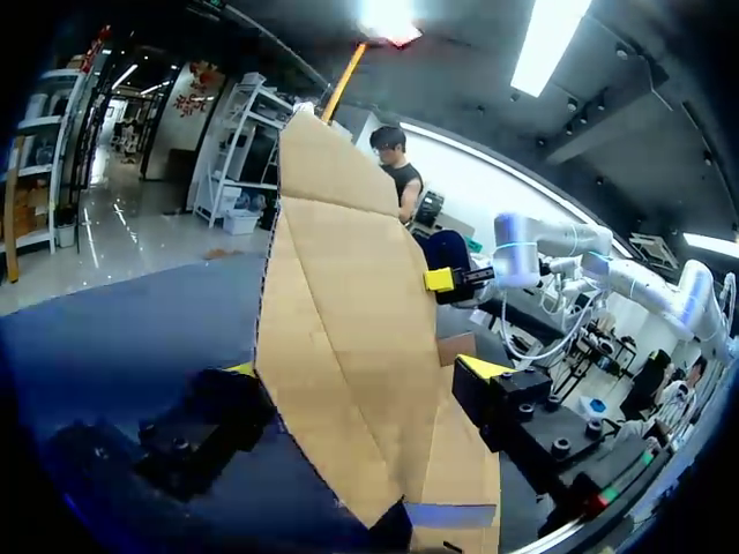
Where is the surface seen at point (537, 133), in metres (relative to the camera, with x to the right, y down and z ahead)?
(2.922, -2.434, 3.041)

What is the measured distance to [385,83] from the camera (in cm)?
371.5

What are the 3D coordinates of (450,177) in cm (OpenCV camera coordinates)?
(159.0, -189.0, 446.0)

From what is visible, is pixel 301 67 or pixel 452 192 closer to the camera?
pixel 301 67

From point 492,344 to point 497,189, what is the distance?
462.6 cm

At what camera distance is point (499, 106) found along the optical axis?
2938mm

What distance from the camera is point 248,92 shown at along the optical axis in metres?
2.114

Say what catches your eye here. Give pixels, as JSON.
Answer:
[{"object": "cardboard", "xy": [345, 336]}]

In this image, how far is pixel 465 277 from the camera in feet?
1.072

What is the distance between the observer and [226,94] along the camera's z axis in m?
2.064

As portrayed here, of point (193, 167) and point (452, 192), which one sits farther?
point (452, 192)

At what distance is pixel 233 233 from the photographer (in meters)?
2.511

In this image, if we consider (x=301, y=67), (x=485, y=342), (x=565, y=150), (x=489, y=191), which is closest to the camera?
(x=485, y=342)

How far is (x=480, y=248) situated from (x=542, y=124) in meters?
2.578

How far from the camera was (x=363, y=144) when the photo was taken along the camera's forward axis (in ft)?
15.019

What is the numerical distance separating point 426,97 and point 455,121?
0.737 metres

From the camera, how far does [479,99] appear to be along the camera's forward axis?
9.943 feet

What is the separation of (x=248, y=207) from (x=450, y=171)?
3.766 metres
